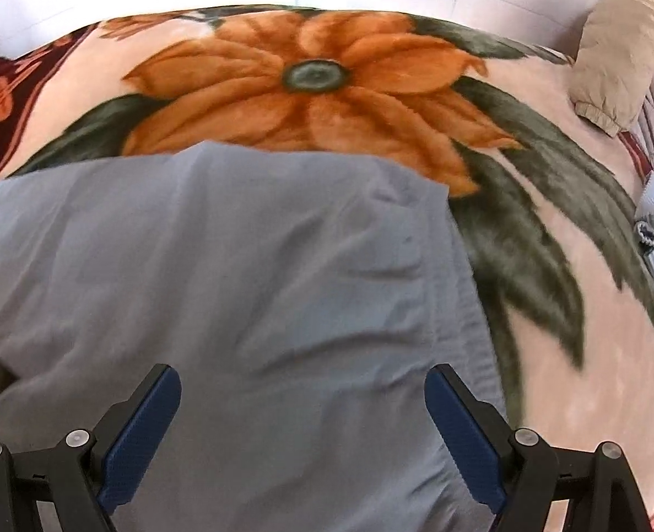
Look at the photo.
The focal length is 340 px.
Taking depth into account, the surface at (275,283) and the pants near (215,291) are 4 cm apart.
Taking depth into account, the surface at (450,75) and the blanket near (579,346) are 36 cm apart.
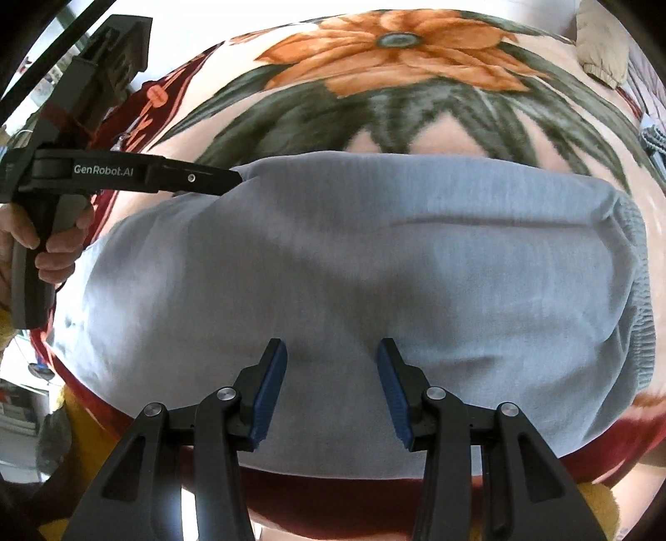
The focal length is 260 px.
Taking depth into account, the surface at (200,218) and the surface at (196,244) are 2 cm apart.
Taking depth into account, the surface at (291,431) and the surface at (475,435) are 9 cm apart.
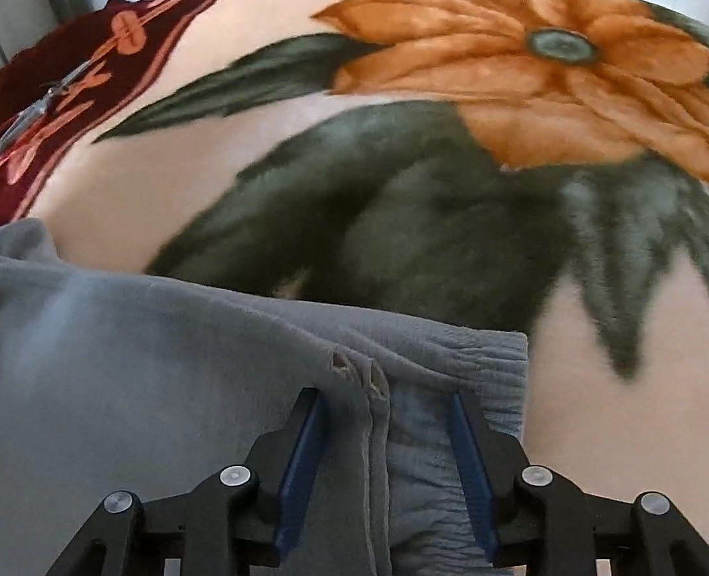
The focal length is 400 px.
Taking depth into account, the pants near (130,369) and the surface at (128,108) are 31 cm apart.
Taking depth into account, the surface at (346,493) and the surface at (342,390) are 3 cm apart.
